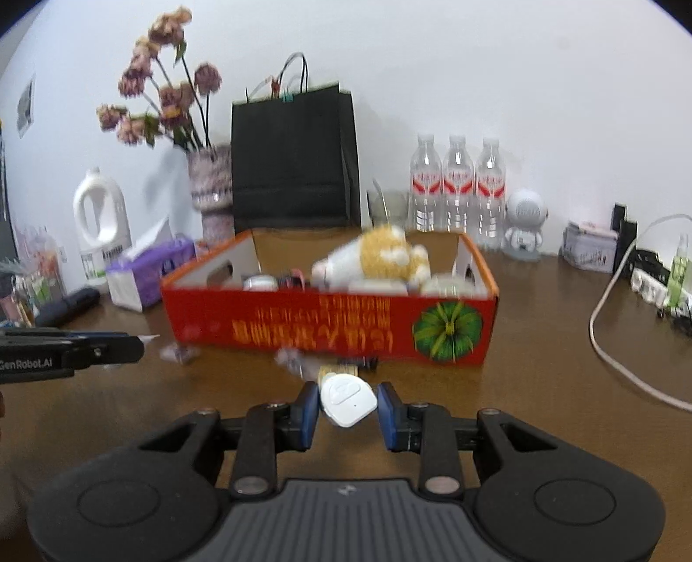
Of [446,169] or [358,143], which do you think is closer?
[446,169]

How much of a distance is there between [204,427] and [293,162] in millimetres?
598

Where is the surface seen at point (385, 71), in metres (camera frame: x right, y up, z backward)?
(0.081, 0.445, -0.582)

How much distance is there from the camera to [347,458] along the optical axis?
0.189 m

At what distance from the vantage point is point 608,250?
0.485 m

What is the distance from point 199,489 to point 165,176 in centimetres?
103.2

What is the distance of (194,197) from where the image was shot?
2.264 ft

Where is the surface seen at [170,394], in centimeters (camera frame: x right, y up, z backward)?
(-15.9, -9.8, -24.9)

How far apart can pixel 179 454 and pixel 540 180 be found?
711mm

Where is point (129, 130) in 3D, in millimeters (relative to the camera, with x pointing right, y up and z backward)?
(-476, 349, -548)

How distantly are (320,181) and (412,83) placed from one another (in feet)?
0.946

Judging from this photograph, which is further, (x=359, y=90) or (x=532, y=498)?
(x=359, y=90)

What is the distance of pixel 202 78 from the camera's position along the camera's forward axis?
1.709 feet

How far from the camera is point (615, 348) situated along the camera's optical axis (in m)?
0.270

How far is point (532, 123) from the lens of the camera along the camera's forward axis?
524 mm

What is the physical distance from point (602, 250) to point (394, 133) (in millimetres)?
483

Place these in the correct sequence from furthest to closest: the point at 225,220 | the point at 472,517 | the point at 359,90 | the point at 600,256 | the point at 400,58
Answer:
the point at 225,220
the point at 359,90
the point at 400,58
the point at 600,256
the point at 472,517

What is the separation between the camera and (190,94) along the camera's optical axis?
54.2 centimetres

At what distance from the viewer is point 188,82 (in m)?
0.524

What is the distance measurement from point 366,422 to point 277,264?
35.0cm

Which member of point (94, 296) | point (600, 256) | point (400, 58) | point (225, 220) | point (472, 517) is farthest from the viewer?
point (225, 220)

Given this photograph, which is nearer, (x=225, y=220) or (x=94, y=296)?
(x=94, y=296)

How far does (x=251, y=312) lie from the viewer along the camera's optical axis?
0.944 feet
